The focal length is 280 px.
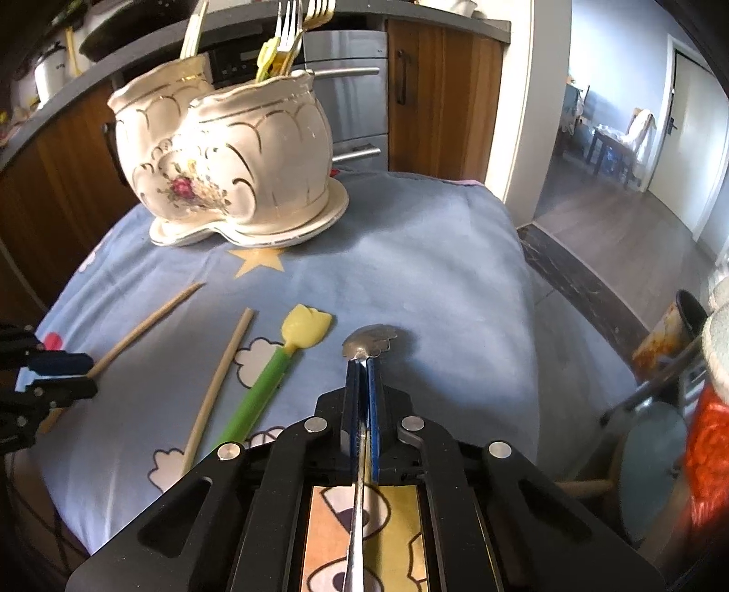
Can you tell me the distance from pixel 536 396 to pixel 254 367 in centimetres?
14.6

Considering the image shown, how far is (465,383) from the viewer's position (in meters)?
0.12

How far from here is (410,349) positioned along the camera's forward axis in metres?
0.14

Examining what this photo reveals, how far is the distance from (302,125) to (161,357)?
0.16 meters

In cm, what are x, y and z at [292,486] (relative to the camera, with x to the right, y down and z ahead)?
(-1.7, 4.5, 5.5)

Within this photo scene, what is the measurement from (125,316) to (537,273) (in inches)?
43.27

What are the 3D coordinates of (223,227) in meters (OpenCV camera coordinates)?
(-0.102, -0.053, 0.180)

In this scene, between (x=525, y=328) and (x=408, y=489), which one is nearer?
(x=408, y=489)

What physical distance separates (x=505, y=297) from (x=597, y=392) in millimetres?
779

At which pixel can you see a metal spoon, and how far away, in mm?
[370,339], 132 mm

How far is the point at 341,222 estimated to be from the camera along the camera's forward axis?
0.21 m

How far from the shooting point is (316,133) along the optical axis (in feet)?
0.46

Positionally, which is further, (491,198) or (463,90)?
(463,90)

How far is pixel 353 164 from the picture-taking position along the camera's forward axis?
2.064 ft

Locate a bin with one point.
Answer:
[670,328]

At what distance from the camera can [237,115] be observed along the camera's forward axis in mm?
111

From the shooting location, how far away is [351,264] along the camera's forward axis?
0.592ft

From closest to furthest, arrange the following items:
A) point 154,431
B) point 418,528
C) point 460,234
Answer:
point 418,528 < point 154,431 < point 460,234

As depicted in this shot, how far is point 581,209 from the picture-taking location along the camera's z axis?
48.64 inches
